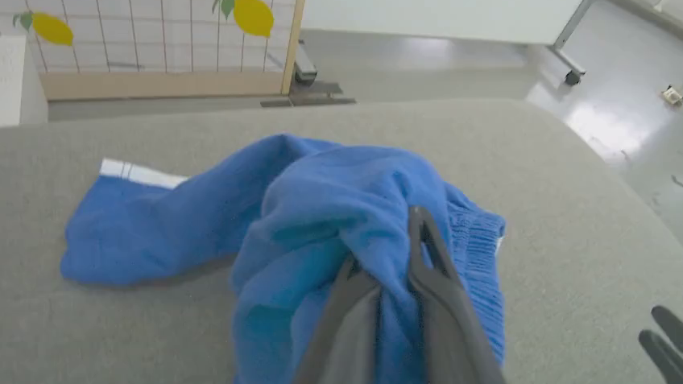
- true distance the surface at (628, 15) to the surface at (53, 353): 318.9 cm
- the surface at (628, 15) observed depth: 235.7 cm
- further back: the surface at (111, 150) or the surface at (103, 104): the surface at (103, 104)
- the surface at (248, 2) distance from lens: 77.5 cm
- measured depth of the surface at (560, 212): 41.3 cm
